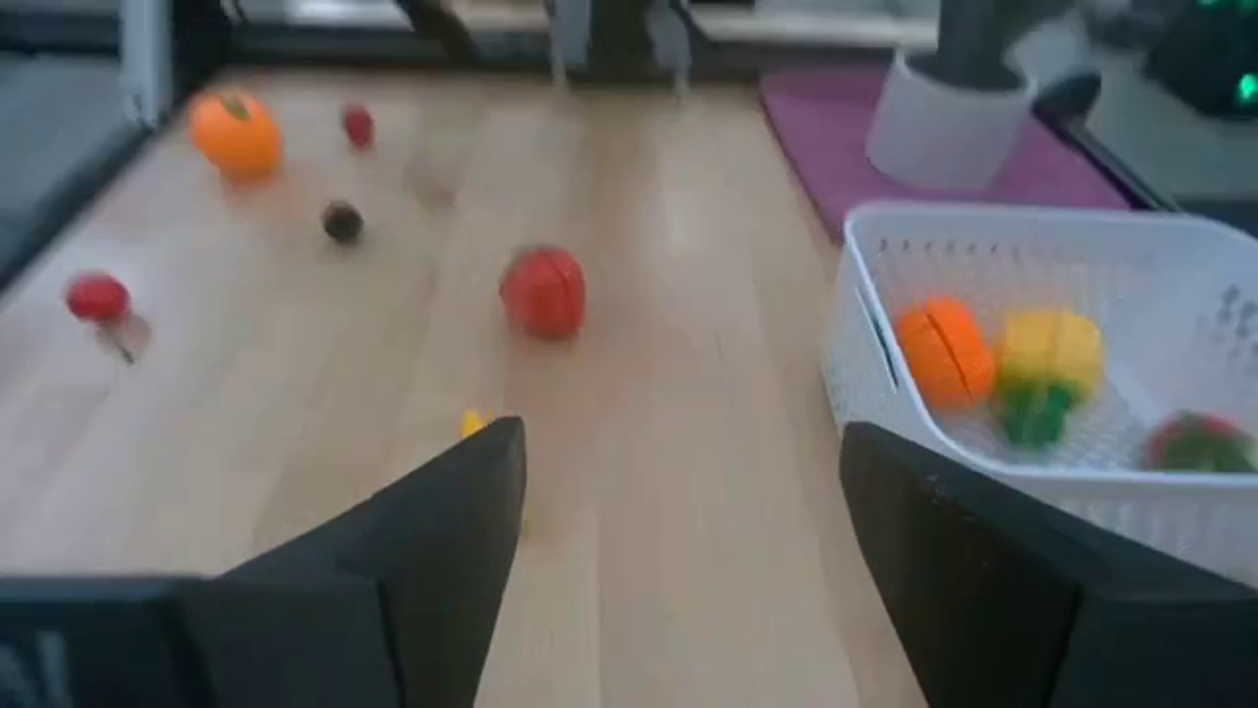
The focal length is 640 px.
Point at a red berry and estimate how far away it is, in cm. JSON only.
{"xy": [99, 297], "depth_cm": 33.4}
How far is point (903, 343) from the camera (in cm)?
31.1
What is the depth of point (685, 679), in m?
0.235
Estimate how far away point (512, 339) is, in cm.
35.4
